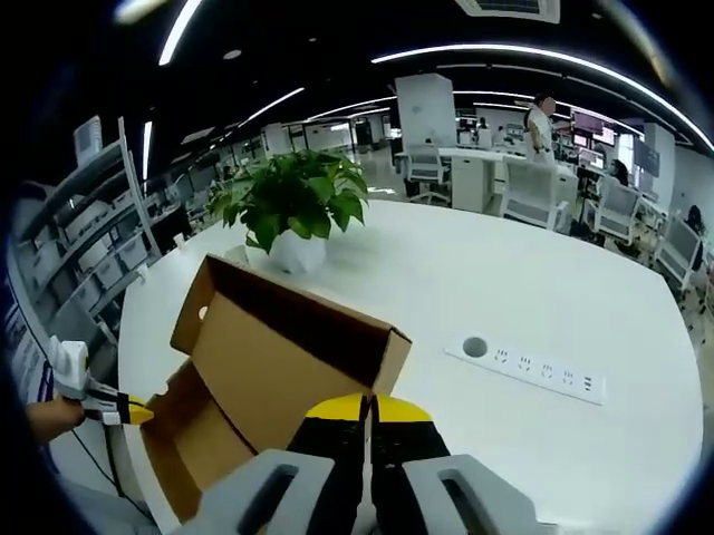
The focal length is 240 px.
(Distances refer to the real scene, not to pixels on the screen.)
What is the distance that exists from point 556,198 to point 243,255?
192.9cm

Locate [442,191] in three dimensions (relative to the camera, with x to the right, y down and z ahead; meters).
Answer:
(1.009, -1.338, 2.992)

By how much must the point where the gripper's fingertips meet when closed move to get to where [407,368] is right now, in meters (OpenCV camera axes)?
(0.044, 0.065, 0.202)

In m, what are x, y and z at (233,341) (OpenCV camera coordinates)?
(-0.153, 0.062, 0.229)

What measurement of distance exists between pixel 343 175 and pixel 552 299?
525 mm

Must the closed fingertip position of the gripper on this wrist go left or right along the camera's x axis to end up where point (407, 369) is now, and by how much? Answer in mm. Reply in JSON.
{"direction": "right", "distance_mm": 44}

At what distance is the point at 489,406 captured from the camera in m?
0.255

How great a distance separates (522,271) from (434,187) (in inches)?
117.47

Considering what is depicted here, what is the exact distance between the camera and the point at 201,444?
0.229m

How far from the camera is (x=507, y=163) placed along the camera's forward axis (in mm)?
1404

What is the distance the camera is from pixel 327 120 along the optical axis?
195.04 inches

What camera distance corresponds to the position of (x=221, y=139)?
4.259 meters

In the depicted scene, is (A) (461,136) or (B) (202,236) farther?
(A) (461,136)

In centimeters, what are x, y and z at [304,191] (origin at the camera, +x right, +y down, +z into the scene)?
(-13.7, -20.0, 44.9)

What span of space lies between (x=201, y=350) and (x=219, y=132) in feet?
21.673

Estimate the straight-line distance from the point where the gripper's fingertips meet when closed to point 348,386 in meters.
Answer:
0.042

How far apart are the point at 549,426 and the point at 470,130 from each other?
593.7 centimetres

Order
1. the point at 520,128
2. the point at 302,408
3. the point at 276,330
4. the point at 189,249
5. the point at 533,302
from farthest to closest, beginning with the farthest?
the point at 520,128
the point at 189,249
the point at 533,302
the point at 276,330
the point at 302,408

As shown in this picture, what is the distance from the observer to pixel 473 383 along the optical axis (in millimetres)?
287

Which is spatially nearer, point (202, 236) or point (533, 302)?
point (533, 302)

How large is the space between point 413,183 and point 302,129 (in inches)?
152.19

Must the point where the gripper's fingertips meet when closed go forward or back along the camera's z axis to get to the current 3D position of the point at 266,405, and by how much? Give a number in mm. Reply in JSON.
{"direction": "forward", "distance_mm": 52}

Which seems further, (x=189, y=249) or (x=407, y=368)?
(x=189, y=249)

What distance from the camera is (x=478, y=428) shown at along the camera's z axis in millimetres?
234

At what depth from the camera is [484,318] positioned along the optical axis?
381 millimetres

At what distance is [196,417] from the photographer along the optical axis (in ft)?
0.878

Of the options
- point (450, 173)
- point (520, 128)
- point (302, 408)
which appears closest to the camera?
point (302, 408)
